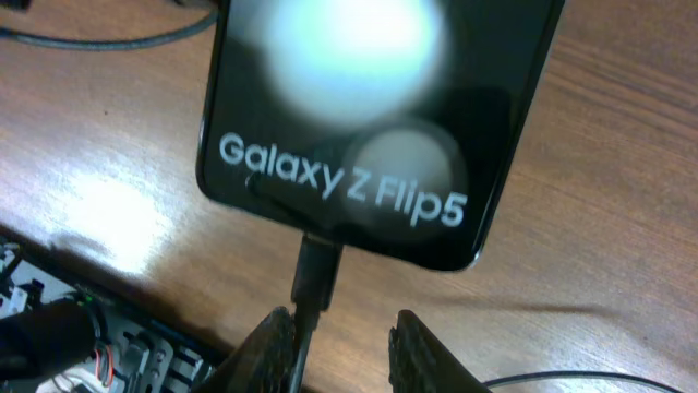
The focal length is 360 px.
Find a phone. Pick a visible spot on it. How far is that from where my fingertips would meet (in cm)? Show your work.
Where the fingertips would meet: at (345, 325), depth ≈ 9.5 cm
Phone: at (369, 96), depth ≈ 7.3 cm
Ahead = object depth - fingertip depth = 7.3 - 9.5 = -2.2 cm
Right of the fingertips ≈ 0.5 cm
Down from the fingertips ≈ -5.5 cm
Straight-line distance = √(ahead² + right² + down²) = √((-2.2)² + 0.5² + (-5.5)²) = 5.9 cm
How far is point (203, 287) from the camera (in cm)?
33.7
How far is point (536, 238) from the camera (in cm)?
27.8
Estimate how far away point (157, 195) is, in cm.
34.2
